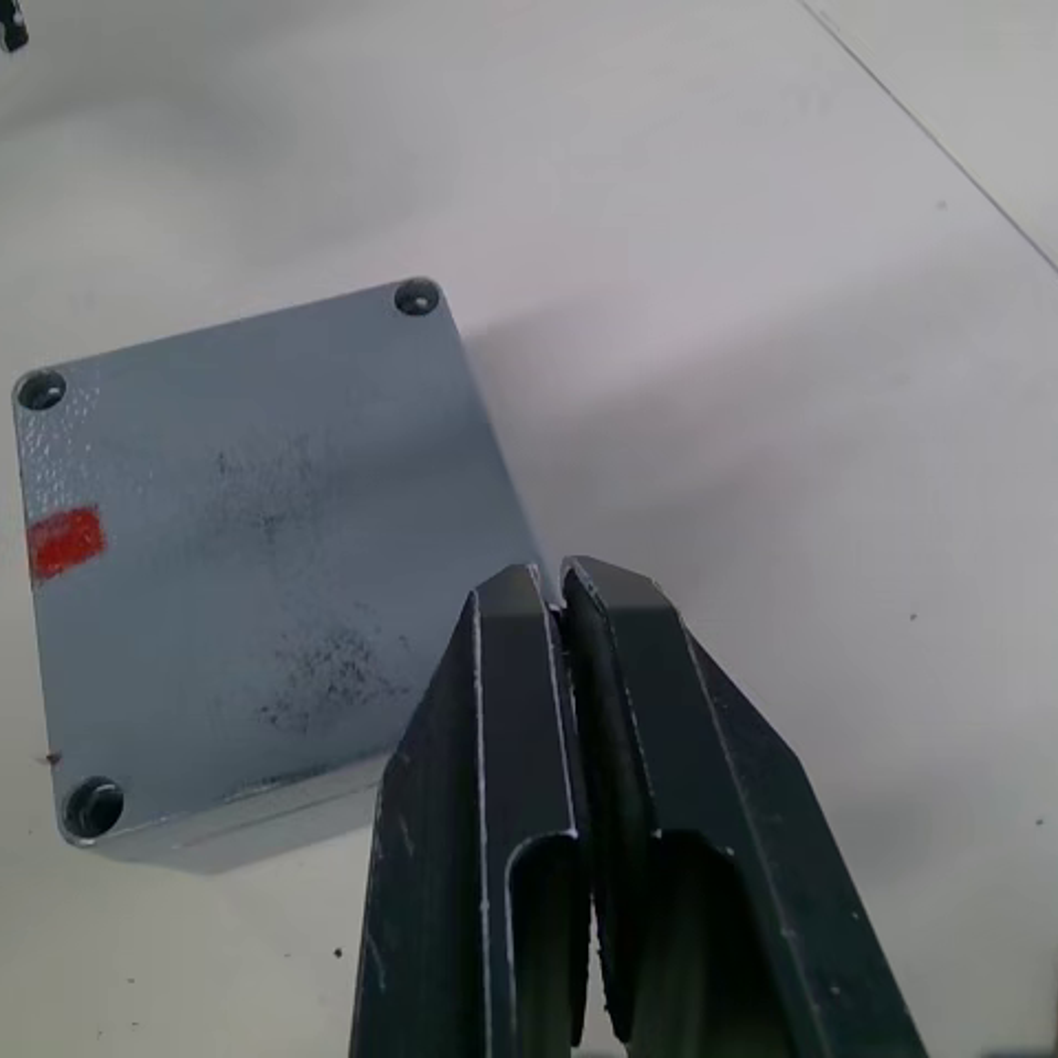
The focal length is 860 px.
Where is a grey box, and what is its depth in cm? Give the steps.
Pixel: (270, 501)
Edges: (36, 625), (518, 508)
Apparent size = √((518 - 36)² + (625 - 508)²) = 496 px
Actual size ≈ 6.8 cm
Depth = focal length × actual size / apparent size = 860 × 6.8 / 496 = 11.8 cm
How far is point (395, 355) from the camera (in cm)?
13.6
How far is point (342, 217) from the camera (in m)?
0.21
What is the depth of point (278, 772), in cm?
10.8
